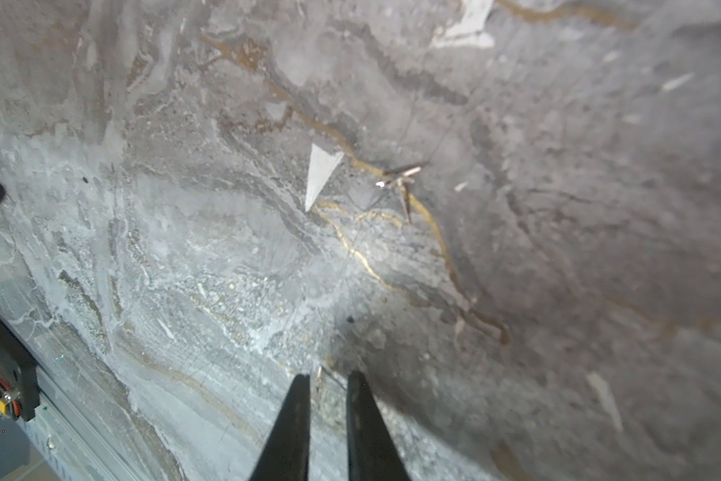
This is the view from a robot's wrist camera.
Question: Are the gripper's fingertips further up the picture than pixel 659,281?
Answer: no

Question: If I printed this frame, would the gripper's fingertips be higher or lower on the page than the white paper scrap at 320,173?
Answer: lower

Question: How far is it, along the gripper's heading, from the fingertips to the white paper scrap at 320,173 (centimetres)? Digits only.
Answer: 2.4

